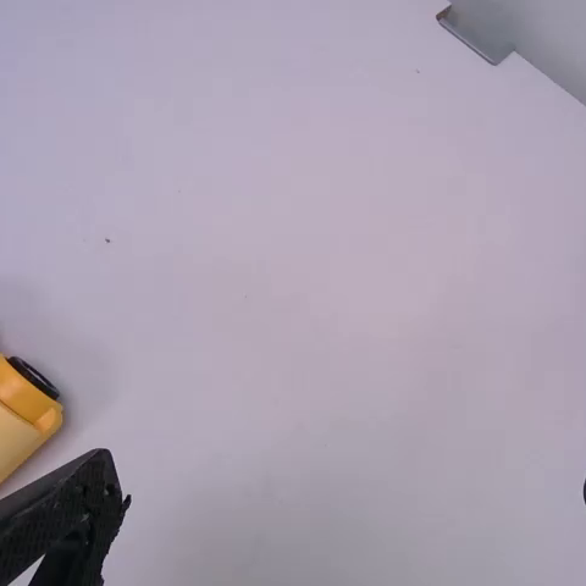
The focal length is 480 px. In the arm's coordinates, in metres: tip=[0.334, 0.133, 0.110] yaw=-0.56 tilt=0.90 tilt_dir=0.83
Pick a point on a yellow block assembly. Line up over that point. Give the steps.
Yellow block assembly: pixel (9, 405)
Where the gripper would land: (289, 499)
Offset right in the image ≈ -0.117 m
Offset up in the image ≈ 0.034 m
Image right, in the arm's axes = (cos(yaw), sin(yaw)) = (cos(-0.56), sin(-0.56)) = (0.847, -0.531)
Image up, in the arm's axes = (-sin(yaw), cos(yaw)) = (0.531, 0.847)
Move = offset right * image right + offset up * image up = -0.117 * (0.847, -0.531) + 0.034 * (0.531, 0.847) = (-0.081, 0.091) m
New position = tip + move = (0.334, 0.133) + (-0.081, 0.091) = (0.253, 0.224) m
Length of the move = sqrt((-0.081)^2 + 0.091^2) = 0.122 m
Already lined up (within 0.02 m)? 0.122 >= 0.02, so no
